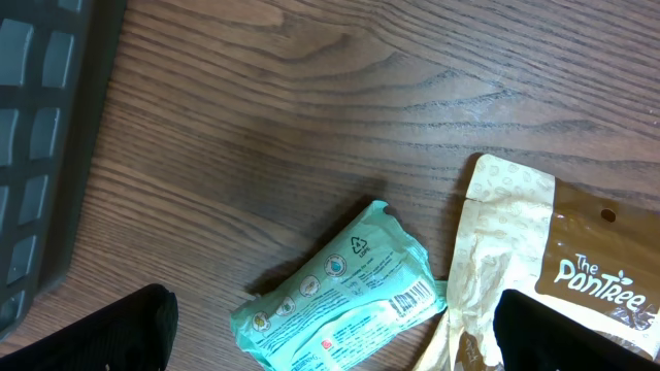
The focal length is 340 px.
To point the jaws dead-on at the basket located at (42, 155), how much should they move horizontally and vertically in the tool frame, in centimeters? No need to be exact. Spell it out. Left: fifteen centimetres; up: one centimetre.
Depth to the teal packet located at (345, 294), please. [centimeters] No need to be exact. Spell it out. Nineteen centimetres.
How far across, left or right, is the teal packet located at (345, 294) from the jaws, in centimeters? No need to be exact. Spell it out. Right: one centimetre.
would 13 centimetres of forward travel leave the gripper short of the tan pouch located at (536, 247) No.
How far to go forward till I'm level with the basket located at (42, 155), in centimeters? No need to be exact. Spell it out. Nine centimetres.
